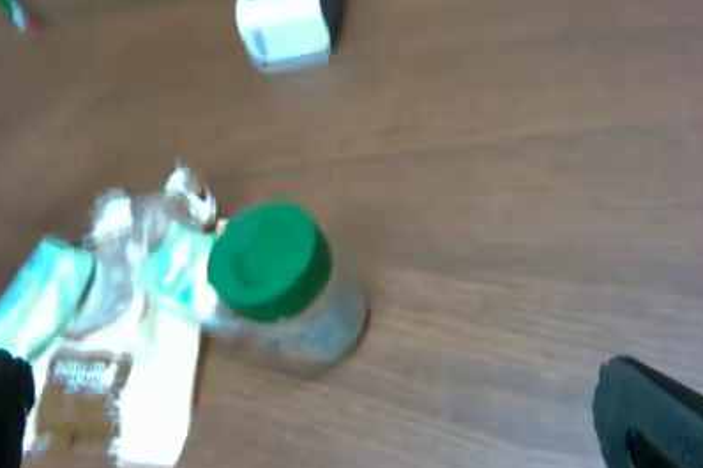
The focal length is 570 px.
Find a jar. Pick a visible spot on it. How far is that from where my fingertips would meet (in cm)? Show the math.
Where the fingertips would meet: at (322, 382), depth ≈ 9.5 cm
Jar: at (295, 304), depth ≈ 29.3 cm
Forward = object depth - fingertip depth = 29.3 - 9.5 = 19.8 cm
Right of the fingertips ≈ -1.4 cm
Down from the fingertips ≈ 3.3 cm
Distance = √(forward² + right² + down²) = √(19.8² + (-1.4)² + 3.3²) = 20.1 cm
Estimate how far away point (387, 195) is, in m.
0.408
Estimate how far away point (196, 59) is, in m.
0.658
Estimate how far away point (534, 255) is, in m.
0.334
